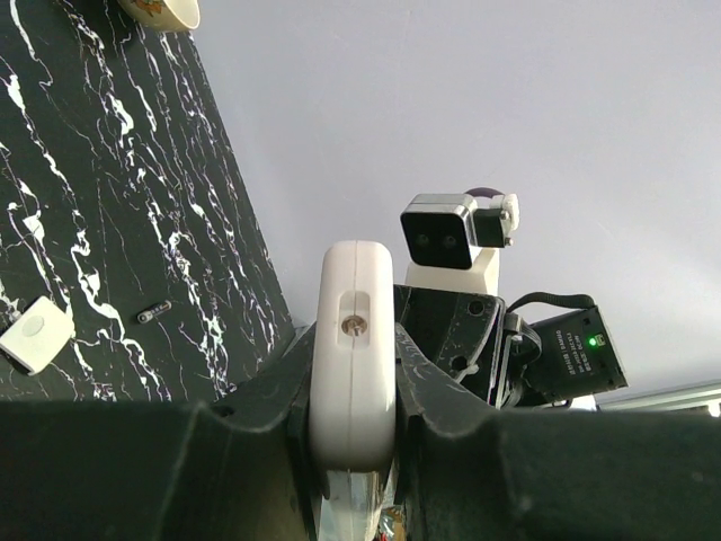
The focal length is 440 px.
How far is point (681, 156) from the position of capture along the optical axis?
0.706m

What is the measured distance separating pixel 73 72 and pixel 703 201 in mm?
897

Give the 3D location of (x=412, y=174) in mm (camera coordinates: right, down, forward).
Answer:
(88, -174, 762)

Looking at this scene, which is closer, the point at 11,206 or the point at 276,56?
the point at 11,206

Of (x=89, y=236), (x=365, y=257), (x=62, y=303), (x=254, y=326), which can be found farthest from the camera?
(x=254, y=326)

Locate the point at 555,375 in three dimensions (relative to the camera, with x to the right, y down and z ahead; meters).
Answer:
(0.126, 0.066, 0.284)

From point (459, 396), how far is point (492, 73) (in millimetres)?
734

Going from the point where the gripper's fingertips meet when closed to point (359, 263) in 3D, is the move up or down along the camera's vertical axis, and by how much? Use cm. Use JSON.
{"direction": "up", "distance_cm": 2.2}

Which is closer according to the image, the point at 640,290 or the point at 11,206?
the point at 11,206

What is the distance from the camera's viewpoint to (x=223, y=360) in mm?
535

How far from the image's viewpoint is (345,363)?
0.089 meters

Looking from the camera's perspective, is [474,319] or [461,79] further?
[461,79]

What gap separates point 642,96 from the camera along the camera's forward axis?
2.251 feet

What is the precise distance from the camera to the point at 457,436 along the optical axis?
0.141 feet

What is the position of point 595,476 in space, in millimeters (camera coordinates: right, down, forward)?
(17, 14, 31)

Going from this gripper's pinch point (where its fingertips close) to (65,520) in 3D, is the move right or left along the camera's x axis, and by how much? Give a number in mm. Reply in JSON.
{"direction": "left", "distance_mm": 18}

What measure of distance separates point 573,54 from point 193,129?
588mm

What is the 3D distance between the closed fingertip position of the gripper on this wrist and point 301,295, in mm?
708

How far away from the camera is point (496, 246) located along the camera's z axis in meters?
0.270

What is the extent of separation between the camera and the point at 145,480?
31 millimetres

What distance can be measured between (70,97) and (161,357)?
25.3cm

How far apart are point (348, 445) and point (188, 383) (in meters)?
0.425

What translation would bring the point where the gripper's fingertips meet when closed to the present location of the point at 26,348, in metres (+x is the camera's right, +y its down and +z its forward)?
(-0.224, 0.031, 0.143)

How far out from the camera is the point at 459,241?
26.7 centimetres

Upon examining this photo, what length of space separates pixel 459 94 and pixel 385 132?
0.134 meters

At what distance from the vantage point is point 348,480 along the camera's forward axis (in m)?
0.086

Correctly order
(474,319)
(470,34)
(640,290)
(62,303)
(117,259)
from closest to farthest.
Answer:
(474,319), (62,303), (117,259), (470,34), (640,290)
